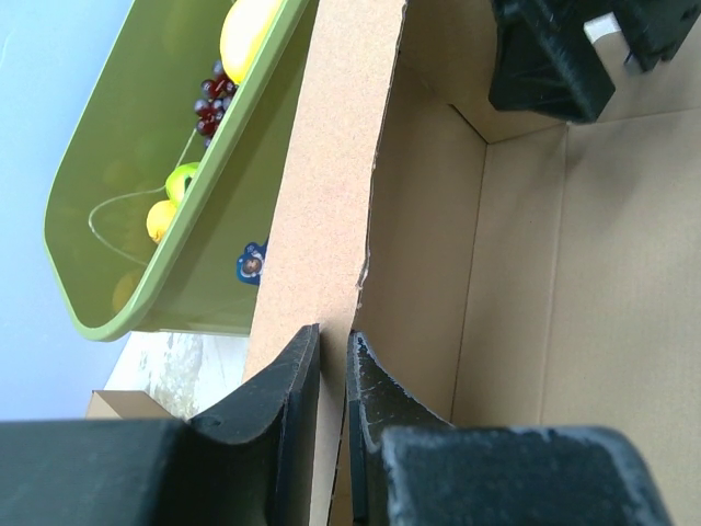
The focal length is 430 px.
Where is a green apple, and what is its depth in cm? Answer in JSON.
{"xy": [173, 192], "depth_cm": 43.3}
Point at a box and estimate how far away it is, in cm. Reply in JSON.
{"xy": [107, 404], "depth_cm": 47.7}
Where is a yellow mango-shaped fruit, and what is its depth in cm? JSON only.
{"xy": [249, 19], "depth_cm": 37.2}
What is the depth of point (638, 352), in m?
0.243
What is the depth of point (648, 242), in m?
0.253
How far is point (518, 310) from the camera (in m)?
0.289
